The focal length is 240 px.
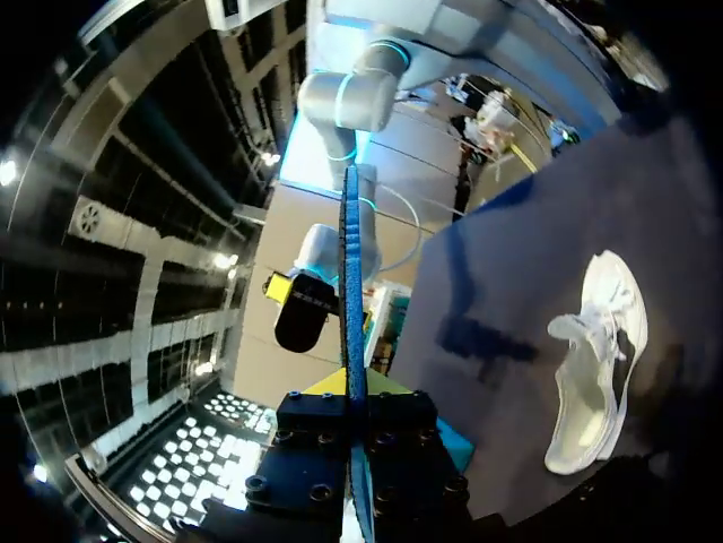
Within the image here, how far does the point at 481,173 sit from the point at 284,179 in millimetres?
1982

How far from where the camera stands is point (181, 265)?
4730mm

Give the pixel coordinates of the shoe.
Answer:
(599,361)

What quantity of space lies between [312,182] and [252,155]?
5374 millimetres

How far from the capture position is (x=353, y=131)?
0.433 metres

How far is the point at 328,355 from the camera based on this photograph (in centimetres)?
240.3

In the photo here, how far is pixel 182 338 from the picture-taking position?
203.17 inches

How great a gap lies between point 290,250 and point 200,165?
4.302 m

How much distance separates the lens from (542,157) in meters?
1.199

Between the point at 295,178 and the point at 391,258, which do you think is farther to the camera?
the point at 391,258

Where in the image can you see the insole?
(354, 260)

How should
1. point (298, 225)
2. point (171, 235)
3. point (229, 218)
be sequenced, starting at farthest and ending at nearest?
1. point (229, 218)
2. point (171, 235)
3. point (298, 225)

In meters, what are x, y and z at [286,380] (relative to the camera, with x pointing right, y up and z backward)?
(-0.795, -1.123, -2.349)

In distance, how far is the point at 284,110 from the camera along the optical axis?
503.8 cm

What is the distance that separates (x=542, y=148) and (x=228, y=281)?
7.976 m

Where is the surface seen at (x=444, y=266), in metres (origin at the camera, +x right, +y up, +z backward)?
(0.306, 0.040, -0.822)

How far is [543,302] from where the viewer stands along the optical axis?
343 mm

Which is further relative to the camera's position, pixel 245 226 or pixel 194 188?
pixel 245 226

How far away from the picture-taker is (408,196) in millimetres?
2273
